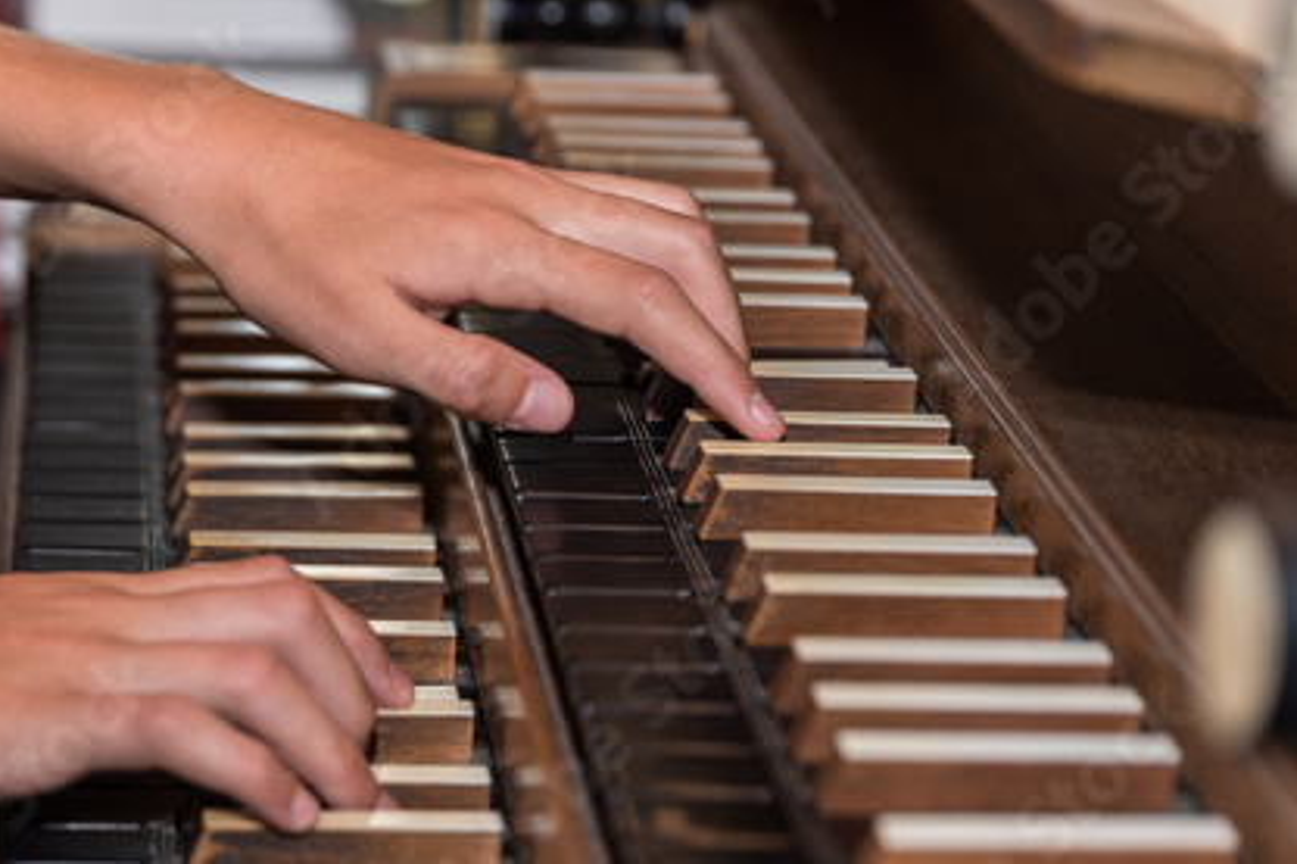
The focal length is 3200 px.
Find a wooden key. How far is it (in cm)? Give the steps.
Position in the image: (999, 771)
Opposite edges: (818, 778), (1176, 771)
Span in the image = sqrt((1176 - 818)**2 + (778 - 771)**2) = 358 px
Physical span ~ 8.0 cm
Distance = focal length * physical span / span in the image = 3200 * 8.0 / 358 = 71.5 cm
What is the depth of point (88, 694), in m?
0.753
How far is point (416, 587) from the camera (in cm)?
88.9
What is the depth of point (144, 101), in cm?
91.1
